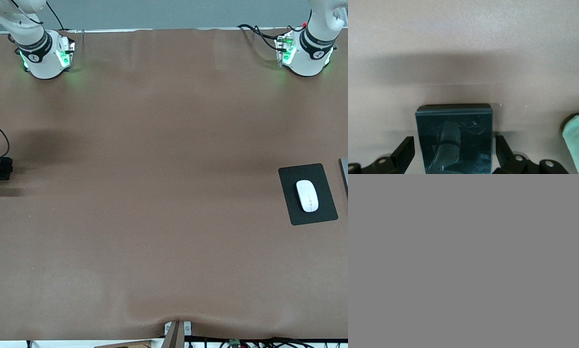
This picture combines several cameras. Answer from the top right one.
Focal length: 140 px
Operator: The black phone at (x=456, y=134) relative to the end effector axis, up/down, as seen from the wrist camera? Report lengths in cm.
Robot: up by 2.0 cm
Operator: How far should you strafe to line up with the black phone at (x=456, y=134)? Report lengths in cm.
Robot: right by 0.3 cm
